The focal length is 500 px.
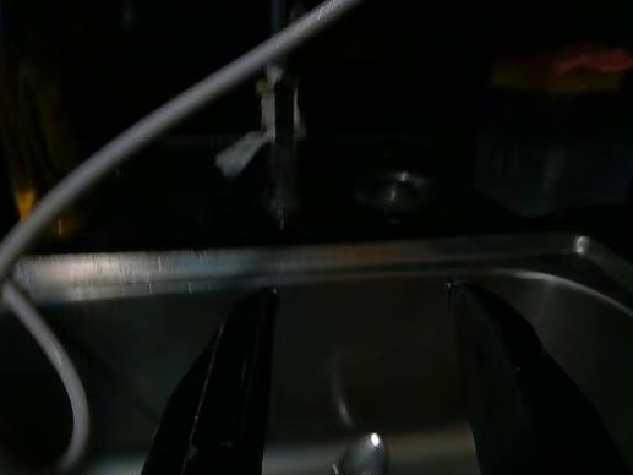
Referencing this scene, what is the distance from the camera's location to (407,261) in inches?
15.72

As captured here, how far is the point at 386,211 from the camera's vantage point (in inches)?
16.71

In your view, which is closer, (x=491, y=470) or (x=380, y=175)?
(x=491, y=470)

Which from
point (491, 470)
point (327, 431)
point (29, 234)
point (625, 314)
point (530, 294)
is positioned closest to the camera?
point (491, 470)

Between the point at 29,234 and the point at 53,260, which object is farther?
the point at 53,260

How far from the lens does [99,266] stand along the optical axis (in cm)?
38.1

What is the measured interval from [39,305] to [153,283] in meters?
0.081

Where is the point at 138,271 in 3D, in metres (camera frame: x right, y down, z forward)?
(-0.137, 0.026, 0.383)

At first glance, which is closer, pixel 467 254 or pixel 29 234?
pixel 29 234

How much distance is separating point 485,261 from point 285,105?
0.677 feet

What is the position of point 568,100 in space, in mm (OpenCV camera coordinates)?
(200, -108, 381)

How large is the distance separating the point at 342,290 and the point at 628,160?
0.906 ft

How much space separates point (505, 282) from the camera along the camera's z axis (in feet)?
1.322

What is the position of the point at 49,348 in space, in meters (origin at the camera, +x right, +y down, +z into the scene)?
(-0.184, 0.077, 0.343)

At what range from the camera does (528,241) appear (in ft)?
1.364

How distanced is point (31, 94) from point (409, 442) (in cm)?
42.0

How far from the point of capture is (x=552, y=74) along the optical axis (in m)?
0.375

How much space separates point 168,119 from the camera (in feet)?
0.899

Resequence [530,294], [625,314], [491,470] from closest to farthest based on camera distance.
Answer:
[491,470] < [625,314] < [530,294]

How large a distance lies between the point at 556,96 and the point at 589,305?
16.5 cm

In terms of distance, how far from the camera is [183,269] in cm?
38.6

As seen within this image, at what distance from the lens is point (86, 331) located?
1.233 feet

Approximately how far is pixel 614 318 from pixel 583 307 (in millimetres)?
24
